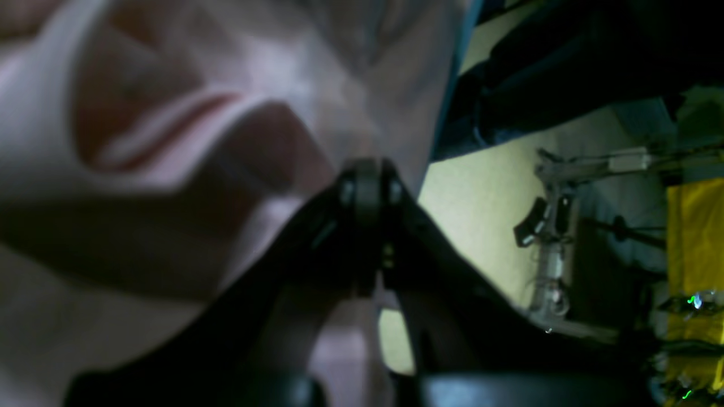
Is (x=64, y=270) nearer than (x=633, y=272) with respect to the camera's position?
Yes

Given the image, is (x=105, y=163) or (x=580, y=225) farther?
(x=580, y=225)

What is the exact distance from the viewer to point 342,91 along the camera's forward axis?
0.130m

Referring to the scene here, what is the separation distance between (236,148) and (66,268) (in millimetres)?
57

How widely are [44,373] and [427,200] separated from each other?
126.7 cm

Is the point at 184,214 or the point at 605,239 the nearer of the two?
the point at 184,214

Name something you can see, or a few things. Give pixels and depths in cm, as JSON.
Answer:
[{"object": "T-shirt", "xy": [169, 113], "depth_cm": 9.5}]

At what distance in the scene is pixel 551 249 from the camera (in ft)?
5.642

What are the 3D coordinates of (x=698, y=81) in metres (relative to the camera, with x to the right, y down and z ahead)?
(0.532, -0.202, 0.482)

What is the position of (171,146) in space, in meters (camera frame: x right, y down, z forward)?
(-0.061, -0.019, 0.095)

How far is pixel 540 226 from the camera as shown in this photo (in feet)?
5.682

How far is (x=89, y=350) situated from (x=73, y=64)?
0.258 feet

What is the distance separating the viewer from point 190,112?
0.097m

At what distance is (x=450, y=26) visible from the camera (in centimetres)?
14.9

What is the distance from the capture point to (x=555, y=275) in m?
1.646

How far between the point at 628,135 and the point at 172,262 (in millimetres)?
3508

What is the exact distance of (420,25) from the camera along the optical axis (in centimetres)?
14.1

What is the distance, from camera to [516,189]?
167.2cm
